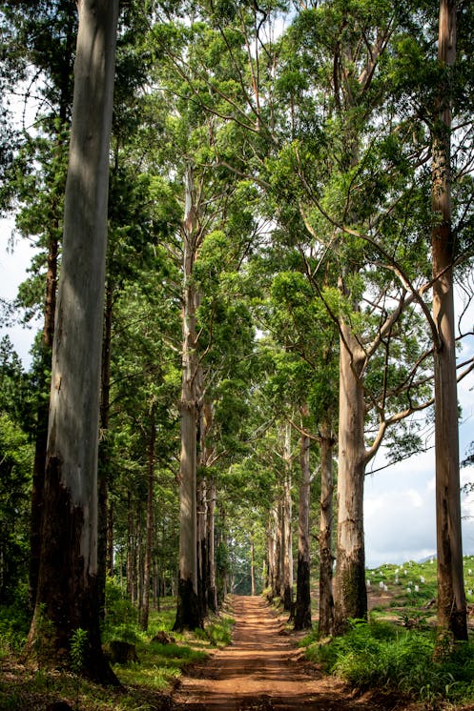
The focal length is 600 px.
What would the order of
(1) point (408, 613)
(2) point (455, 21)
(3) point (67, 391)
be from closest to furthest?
(3) point (67, 391)
(2) point (455, 21)
(1) point (408, 613)

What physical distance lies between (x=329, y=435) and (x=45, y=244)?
925 centimetres

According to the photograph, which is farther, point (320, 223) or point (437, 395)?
point (320, 223)

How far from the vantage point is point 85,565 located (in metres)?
7.15

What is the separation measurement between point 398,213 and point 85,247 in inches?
249

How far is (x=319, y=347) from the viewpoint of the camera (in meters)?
16.6

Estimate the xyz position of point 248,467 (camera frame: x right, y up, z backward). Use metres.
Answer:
(0.56, -5.48, -29.45)

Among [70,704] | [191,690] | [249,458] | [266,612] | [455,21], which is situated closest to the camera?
[70,704]

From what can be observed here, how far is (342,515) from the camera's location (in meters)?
13.1

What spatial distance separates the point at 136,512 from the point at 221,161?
78.0 feet

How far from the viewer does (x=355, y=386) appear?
1385 centimetres

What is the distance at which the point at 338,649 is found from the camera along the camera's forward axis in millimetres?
11392

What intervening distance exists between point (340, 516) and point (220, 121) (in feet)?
43.7

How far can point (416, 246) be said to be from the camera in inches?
441

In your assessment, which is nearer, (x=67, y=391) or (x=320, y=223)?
(x=67, y=391)

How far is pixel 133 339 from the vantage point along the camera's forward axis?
65.5ft

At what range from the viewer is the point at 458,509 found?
9.98m

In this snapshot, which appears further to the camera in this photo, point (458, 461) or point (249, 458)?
point (249, 458)

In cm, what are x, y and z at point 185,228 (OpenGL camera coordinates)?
(-186, 459, -2172)

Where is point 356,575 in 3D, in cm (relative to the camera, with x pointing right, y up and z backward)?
(252, -464, -1272)

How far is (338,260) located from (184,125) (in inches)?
327

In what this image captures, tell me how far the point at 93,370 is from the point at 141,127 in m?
13.7

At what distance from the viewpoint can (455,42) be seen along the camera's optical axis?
38.2ft
